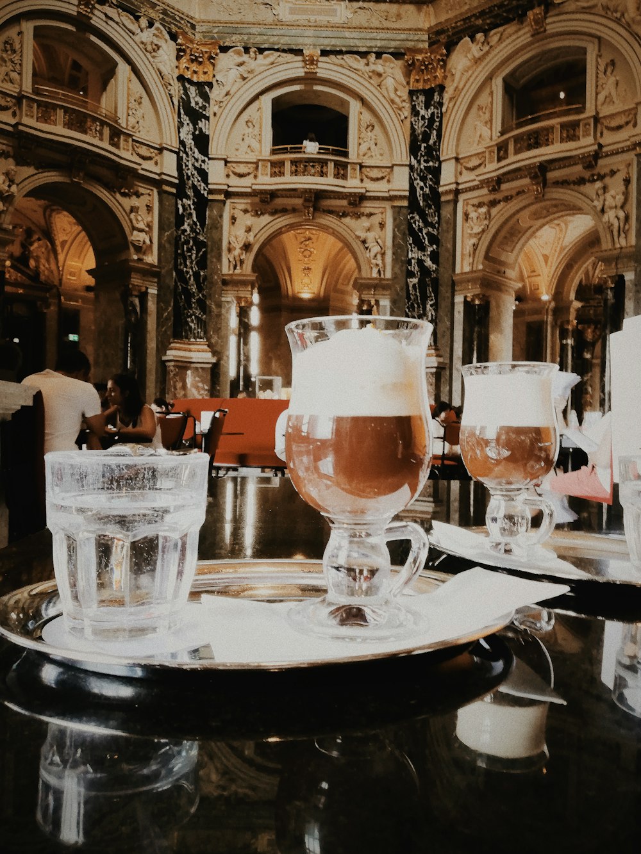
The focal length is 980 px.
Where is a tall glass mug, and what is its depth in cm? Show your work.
Pixel: (360, 462)
Edge pixels: (355, 316), (363, 636)
Span in pixels = √((363 - 355)² + (636 - 316)²) = 320 px
Physical span ≈ 16.8 cm
Distance = focal length × physical span / span in pixels = 980 × 16.8 / 320 = 51.5 cm
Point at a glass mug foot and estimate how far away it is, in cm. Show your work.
Pixel: (354, 620)
Edge pixels: (287, 615), (420, 623)
Span in pixels = √((420 - 287)² + (623 - 615)²) = 133 px
Physical span ≈ 6.1 cm
Distance = focal length × physical span / span in pixels = 980 × 6.1 / 133 = 44.9 cm
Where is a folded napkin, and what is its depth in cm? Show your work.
Pixel: (430, 610)
Edge pixels: (209, 641), (568, 587)
Span in pixels = √((568 - 209)² + (641 - 587)²) = 363 px
Physical span ≈ 16.4 cm
Distance = focal length × physical span / span in pixels = 980 × 16.4 / 363 = 44.3 cm
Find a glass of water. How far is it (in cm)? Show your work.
Pixel: (125, 537)
Edge pixels: (116, 640), (133, 448)
Span in pixels = √((133 - 116)² + (640 - 448)²) = 193 px
Physical span ≈ 8.9 cm
Distance = focal length × physical span / span in pixels = 980 × 8.9 / 193 = 45.2 cm
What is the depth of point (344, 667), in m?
0.393
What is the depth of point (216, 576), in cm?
55.8
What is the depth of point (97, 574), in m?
0.450
